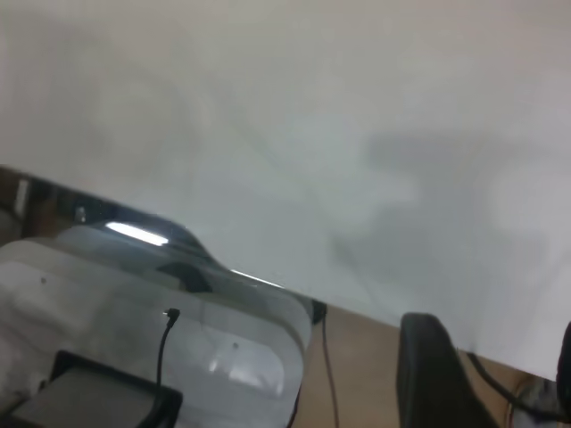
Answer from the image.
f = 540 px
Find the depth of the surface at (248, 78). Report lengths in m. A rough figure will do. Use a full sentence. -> Relative to the camera, the surface at (248, 78) sits at a depth of 0.43m.
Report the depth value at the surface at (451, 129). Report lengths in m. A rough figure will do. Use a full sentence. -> The camera is separated from the surface at (451, 129) by 0.42m.
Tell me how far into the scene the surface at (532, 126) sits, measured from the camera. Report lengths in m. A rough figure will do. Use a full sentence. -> The surface at (532, 126) is at a depth of 0.41m.
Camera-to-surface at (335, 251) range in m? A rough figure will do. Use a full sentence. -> The distance from the camera to the surface at (335, 251) comes out to 0.44m.
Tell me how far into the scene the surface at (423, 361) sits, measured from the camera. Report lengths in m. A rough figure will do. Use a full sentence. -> The distance from the camera to the surface at (423, 361) comes out to 0.10m.
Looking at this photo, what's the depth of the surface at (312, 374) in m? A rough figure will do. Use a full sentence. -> Relative to the camera, the surface at (312, 374) sits at a depth of 1.17m.
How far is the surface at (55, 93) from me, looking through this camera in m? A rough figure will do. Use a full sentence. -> From where the picture was taken, the surface at (55, 93) is about 0.45m away.
